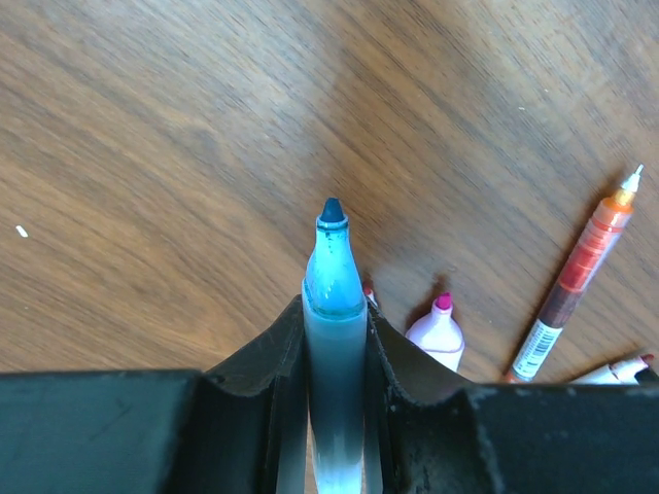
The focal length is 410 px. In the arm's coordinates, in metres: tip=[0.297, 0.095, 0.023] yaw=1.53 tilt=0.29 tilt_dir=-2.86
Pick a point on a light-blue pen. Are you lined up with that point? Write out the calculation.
Light-blue pen: at (333, 295)
Spot straight below the gripper: (333, 302)
Offset right in the image ≈ 0.004 m
Offset up in the image ≈ 0.034 m
Image right, in the arm's axes = (cos(yaw), sin(yaw)) = (cos(1.53), sin(1.53)) = (0.041, 0.999)
Image up, in the arm's axes = (-sin(yaw), cos(yaw)) = (-0.999, 0.041)
Move = offset right × image right + offset up × image up = 0.004 × (0.041, 0.999) + 0.034 × (-0.999, 0.041) = (-0.034, 0.005) m
Goal = tip + move = (0.297, 0.095) + (-0.034, 0.005) = (0.263, 0.100) m
Length of the move = √((-0.034)² + 0.005²) = 0.034 m
Lined up (within 0.02 m)? 0.034 ≥ 0.02, so no
